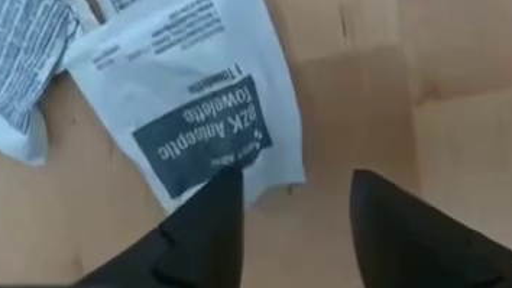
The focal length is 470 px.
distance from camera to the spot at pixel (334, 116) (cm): 11
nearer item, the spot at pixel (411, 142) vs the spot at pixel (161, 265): spot at pixel (161, 265)
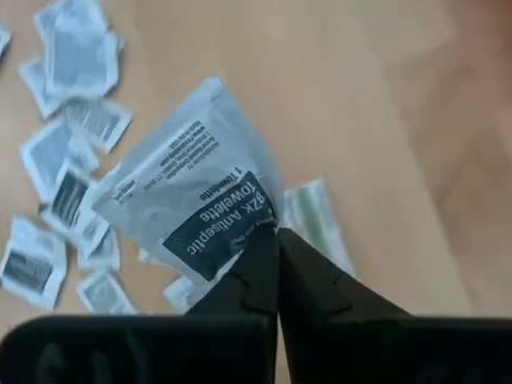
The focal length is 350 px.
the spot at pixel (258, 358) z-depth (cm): 3
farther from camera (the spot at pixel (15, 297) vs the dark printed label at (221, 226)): spot at pixel (15, 297)
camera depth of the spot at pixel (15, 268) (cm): 24
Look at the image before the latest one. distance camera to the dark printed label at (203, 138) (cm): 11
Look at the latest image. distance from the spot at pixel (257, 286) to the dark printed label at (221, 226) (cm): 4
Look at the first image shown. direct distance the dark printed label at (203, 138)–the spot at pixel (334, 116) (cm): 3
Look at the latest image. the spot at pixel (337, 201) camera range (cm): 21
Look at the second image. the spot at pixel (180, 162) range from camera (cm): 10
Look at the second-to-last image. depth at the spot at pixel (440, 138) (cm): 11
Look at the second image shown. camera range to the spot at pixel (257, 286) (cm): 7
